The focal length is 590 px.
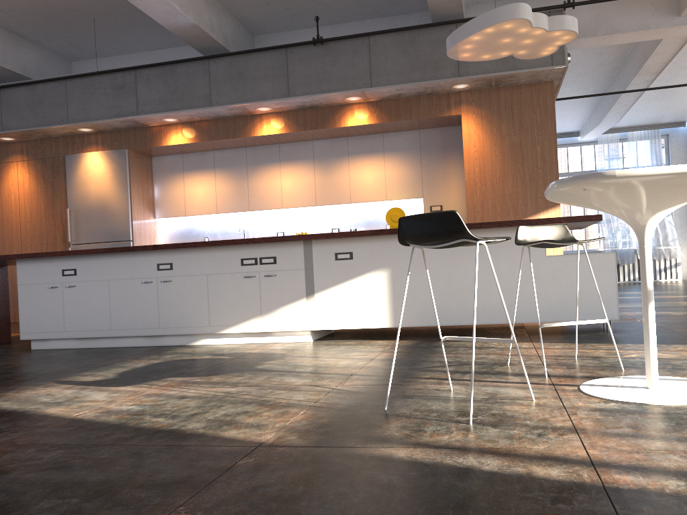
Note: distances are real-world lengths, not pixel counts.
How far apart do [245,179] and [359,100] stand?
6.73ft

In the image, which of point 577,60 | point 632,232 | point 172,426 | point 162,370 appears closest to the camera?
point 172,426

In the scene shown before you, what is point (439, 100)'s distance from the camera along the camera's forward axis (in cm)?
718

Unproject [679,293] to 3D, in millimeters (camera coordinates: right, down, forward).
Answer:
(5024, 371, 9612)

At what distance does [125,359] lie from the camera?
4817 mm

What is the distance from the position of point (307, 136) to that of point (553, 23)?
3570 mm

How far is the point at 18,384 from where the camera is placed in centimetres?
379

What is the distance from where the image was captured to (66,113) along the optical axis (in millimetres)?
7683

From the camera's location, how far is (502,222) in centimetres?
486

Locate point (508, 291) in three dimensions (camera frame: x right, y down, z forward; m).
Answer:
(1.17, 0.17, 4.97)

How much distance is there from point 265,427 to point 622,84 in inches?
393

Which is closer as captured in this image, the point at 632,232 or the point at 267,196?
the point at 267,196

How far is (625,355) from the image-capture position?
3.66 metres

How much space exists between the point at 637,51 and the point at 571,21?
4.67 metres

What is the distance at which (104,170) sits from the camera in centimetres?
805

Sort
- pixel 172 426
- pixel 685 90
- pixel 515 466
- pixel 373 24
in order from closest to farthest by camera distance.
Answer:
pixel 515 466, pixel 172 426, pixel 373 24, pixel 685 90

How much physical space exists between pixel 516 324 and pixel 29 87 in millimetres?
6866

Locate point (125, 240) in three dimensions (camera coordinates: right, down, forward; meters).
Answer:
(-3.29, -0.41, 8.01)

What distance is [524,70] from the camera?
649 cm

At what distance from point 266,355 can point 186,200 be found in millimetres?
4611

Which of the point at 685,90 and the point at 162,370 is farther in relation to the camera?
the point at 685,90

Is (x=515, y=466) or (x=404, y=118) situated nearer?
(x=515, y=466)

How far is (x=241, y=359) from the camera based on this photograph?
14.5 ft
